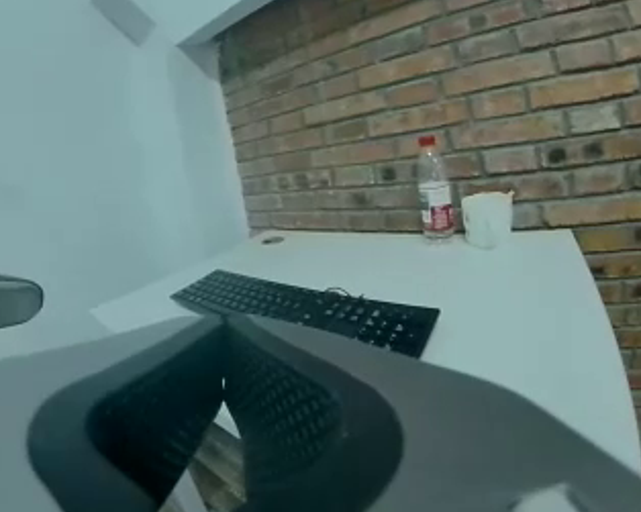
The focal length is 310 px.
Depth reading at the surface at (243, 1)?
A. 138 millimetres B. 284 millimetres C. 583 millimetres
C
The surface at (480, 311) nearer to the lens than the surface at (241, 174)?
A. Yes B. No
A
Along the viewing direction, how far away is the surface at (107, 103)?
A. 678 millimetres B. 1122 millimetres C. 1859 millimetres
A
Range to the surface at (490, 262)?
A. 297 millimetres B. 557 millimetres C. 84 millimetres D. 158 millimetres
B
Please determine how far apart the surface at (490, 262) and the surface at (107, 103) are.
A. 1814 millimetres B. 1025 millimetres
B
